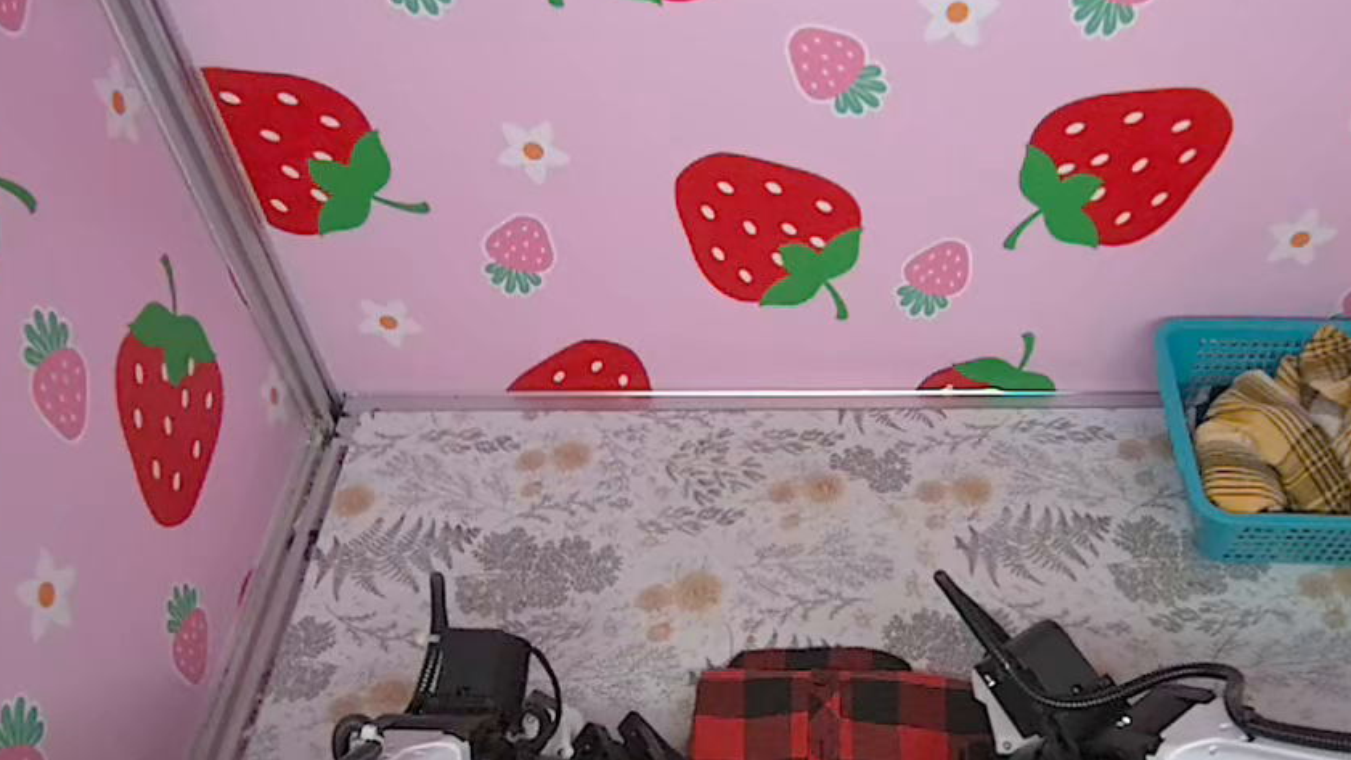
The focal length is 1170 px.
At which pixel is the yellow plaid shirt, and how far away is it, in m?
(1318, 434), 1.059 m
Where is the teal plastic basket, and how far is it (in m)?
(1303, 444), 1.058 m
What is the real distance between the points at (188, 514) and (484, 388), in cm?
33.5
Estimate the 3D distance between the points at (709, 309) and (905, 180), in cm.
23.6
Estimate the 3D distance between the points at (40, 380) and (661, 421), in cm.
54.9
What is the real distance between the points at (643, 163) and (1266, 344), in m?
0.635
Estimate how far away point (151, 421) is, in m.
0.959
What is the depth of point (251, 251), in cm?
108.6
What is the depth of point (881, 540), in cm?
112.6
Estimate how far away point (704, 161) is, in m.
1.068
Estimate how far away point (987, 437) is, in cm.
120.7
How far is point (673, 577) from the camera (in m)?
1.095
